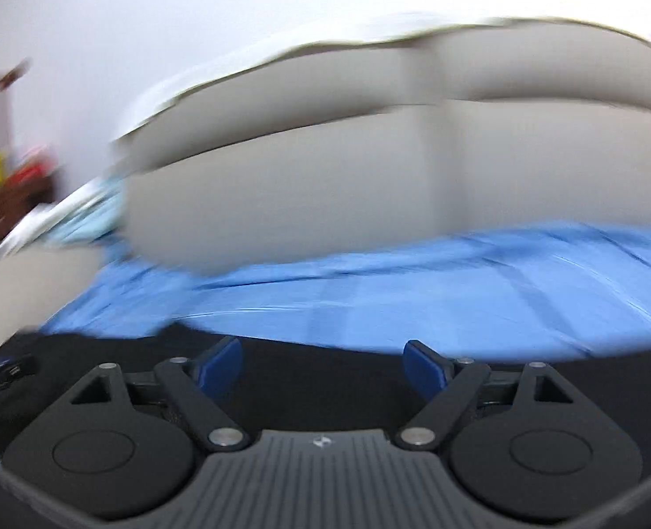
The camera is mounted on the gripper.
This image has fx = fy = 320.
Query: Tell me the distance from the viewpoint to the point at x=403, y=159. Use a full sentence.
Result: The camera sees the point at x=403, y=159 at a depth of 18 in.
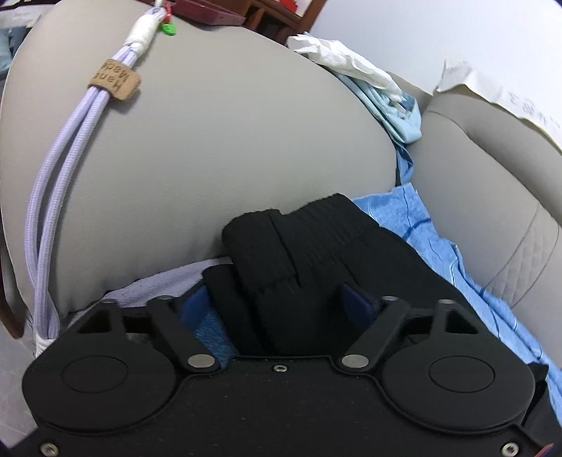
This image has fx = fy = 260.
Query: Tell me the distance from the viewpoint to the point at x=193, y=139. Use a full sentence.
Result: The camera sees the point at x=193, y=139 at a depth of 6 in.
